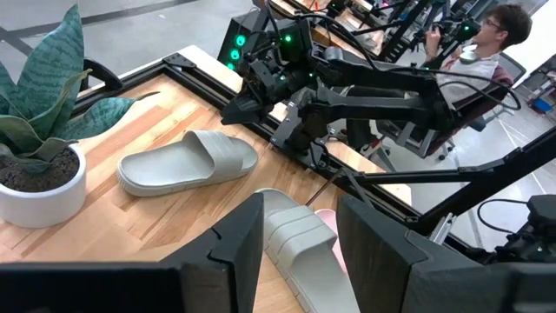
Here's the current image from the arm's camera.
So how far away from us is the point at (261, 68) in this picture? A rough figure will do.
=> 19 in.
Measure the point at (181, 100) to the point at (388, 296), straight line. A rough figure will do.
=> 25 in.
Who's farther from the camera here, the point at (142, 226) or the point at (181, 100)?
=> The point at (181, 100).
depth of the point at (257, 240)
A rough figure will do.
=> 3 in.
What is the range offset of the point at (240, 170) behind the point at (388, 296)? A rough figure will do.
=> 18 in.
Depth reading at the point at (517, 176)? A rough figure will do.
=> 21 in.
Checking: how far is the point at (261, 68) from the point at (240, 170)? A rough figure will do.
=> 8 in.
